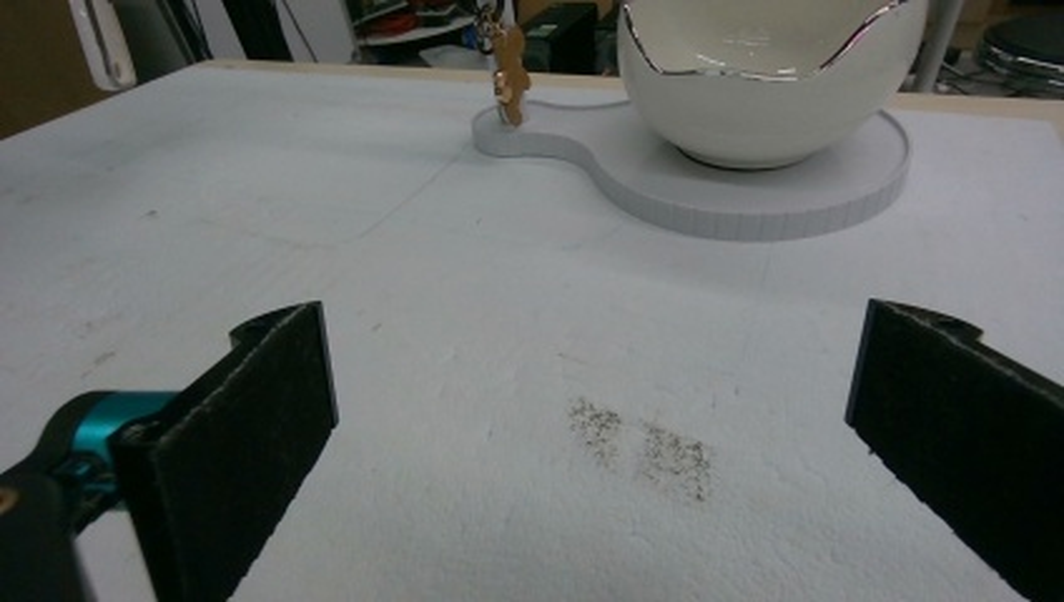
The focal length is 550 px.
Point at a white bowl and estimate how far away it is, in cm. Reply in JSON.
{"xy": [759, 76], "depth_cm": 22.4}
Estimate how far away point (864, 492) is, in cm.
16.0
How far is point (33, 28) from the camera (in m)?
1.479
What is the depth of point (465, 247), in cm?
28.0
